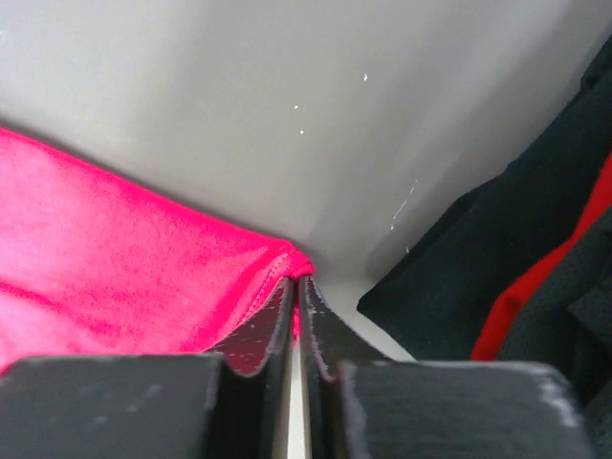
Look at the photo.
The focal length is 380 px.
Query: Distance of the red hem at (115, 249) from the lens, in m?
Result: 0.144
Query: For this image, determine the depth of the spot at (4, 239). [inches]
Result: 5.7
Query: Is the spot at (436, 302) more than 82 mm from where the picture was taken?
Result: yep
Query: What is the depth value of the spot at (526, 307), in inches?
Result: 3.5
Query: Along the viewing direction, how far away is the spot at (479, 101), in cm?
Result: 13.3
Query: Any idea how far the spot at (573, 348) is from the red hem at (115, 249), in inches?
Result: 5.8
